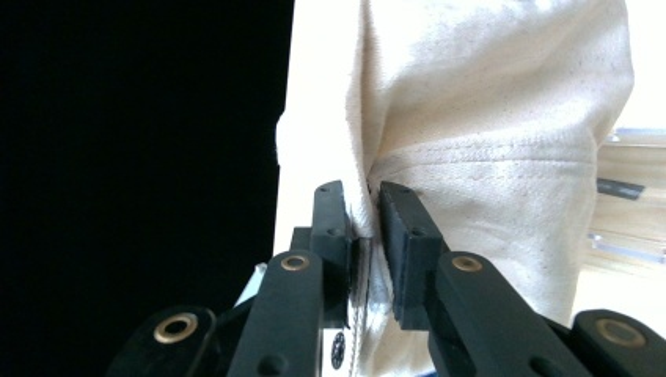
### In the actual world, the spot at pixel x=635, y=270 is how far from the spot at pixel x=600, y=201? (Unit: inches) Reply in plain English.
Taking depth into account, the spot at pixel x=635, y=270 and the spot at pixel x=600, y=201 are 1.9 in apart.

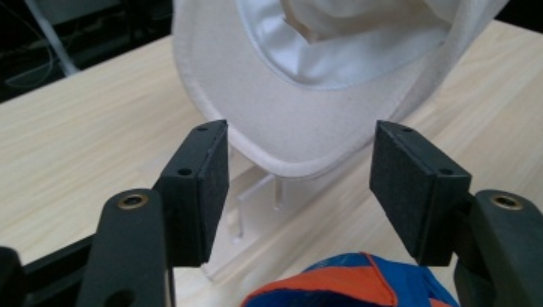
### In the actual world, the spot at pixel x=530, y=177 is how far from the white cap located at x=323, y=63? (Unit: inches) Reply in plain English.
Taking depth into account, the spot at pixel x=530, y=177 and the white cap located at x=323, y=63 are 8.8 in apart.

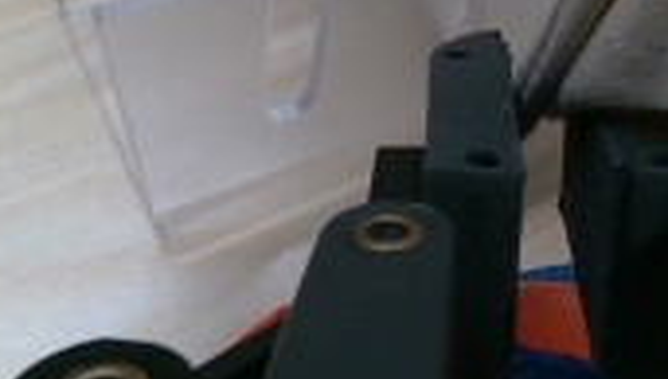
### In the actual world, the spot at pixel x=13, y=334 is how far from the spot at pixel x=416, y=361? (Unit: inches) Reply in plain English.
Taking depth into account, the spot at pixel x=13, y=334 and the spot at pixel x=416, y=361 are 4.9 in apart.

